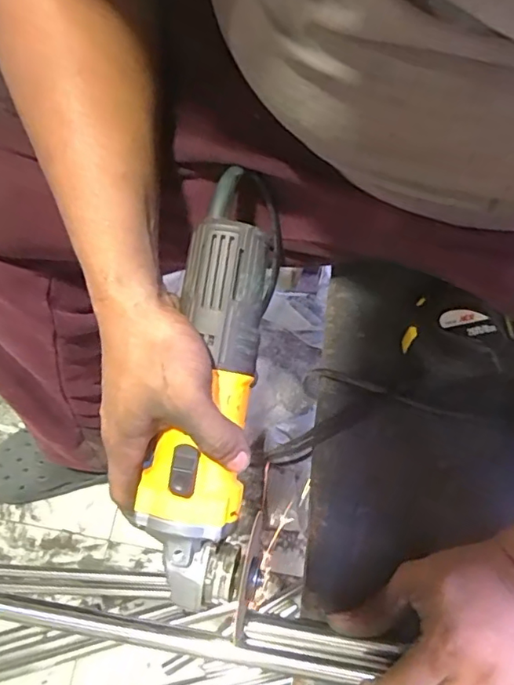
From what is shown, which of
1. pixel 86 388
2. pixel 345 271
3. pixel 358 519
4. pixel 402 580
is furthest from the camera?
pixel 86 388

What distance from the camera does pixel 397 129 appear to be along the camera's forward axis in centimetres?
29.8

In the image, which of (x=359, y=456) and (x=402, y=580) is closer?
(x=402, y=580)

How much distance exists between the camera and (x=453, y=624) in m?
0.31

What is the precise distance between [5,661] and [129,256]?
0.68 meters

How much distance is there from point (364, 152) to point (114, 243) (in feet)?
0.52

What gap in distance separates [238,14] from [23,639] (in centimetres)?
79.8

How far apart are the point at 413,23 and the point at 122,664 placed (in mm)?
788

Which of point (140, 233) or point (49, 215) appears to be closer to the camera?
point (140, 233)

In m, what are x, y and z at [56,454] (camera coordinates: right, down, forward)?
(-0.264, 0.149, 0.693)

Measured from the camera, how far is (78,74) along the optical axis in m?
0.34

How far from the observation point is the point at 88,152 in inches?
13.27

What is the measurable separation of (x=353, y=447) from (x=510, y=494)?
131 mm

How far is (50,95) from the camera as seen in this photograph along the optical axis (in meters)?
0.34

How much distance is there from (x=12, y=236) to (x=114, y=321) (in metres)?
0.17

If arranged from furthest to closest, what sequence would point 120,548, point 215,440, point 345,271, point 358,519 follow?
1. point 120,548
2. point 345,271
3. point 358,519
4. point 215,440

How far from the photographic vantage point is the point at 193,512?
33.8 cm

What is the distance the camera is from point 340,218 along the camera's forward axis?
405 mm

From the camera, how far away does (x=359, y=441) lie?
42.8 cm

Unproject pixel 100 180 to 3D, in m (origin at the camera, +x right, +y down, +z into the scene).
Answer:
(-0.095, -0.097, 0.336)

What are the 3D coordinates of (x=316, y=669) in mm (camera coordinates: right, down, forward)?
(42, 233, 358)

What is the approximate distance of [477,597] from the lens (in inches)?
12.53
